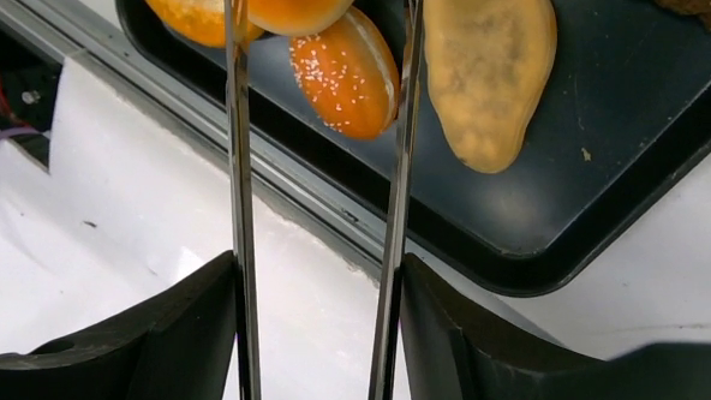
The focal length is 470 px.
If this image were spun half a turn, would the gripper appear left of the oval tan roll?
no
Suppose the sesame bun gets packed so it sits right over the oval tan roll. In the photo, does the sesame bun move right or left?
right
